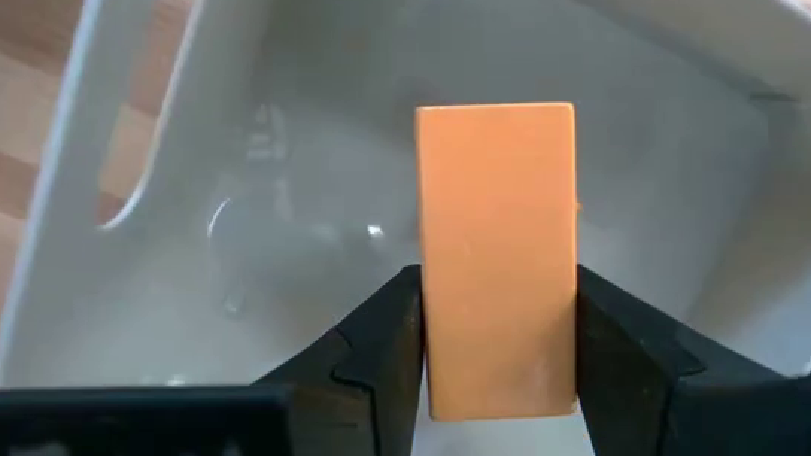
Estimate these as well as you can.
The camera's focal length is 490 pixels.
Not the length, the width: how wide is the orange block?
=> It's about 2.8 centimeters across.
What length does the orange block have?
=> Looks like 5.9 centimeters.
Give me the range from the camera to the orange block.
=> About 8.9 centimeters.
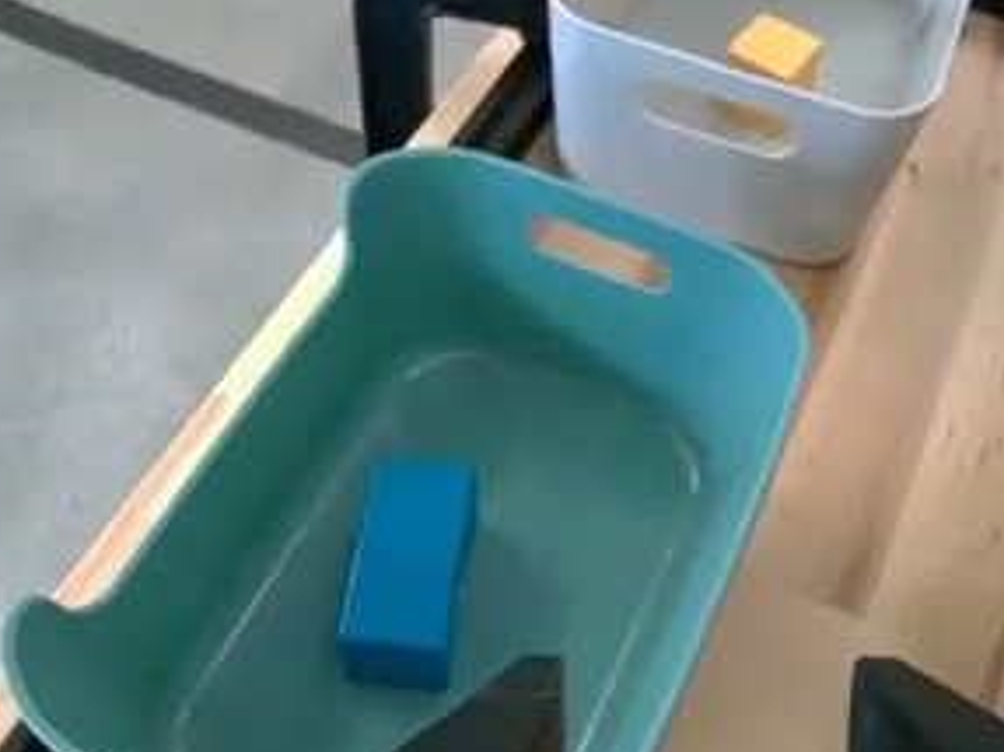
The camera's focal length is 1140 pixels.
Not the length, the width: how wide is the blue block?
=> It's about 3.1 centimeters across.
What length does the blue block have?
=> Looks like 6.5 centimeters.
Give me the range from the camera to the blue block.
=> About 31.5 centimeters.
